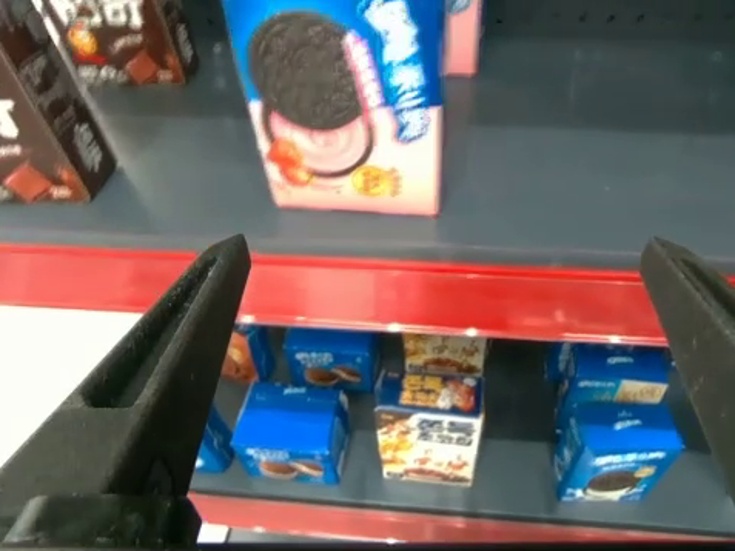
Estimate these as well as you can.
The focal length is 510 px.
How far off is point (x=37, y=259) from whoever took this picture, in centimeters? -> 30.8 cm.
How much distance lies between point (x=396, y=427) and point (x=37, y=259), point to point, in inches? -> 13.4 in
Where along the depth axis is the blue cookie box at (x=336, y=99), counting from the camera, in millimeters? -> The depth is 249 mm.
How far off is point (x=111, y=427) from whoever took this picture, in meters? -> It's about 0.076 m away.
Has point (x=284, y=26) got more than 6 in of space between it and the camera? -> Yes.
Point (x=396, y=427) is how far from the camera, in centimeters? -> Around 50.7 cm.
